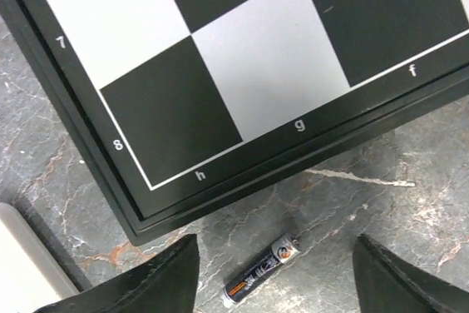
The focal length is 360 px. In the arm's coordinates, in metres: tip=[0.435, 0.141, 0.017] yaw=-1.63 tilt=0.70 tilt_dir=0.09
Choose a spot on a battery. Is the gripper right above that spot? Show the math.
Battery: pixel (280, 253)
Where the gripper would land: (278, 236)
Error right in the picture ≈ 0.000 m
Error up in the picture ≈ -0.007 m
Picture right, in the arm's axes = (cos(yaw), sin(yaw)) = (cos(-1.63), sin(-1.63)) = (-0.059, -0.998)
Picture up, in the arm's axes = (-sin(yaw), cos(yaw)) = (0.998, -0.059)
Move = error right × picture right + error up × picture up = 0.000 × (-0.059, -0.998) + (-0.007) × (0.998, -0.059) = (-0.007, 0.000) m
New position = tip + move = (0.435, 0.141) + (-0.007, 0.000) = (0.428, 0.141) m
Distance to move = √((-0.007)² + 0.000²) = 0.007 m
Lined up (within 0.02 m)? 0.007 < 0.02, so yes
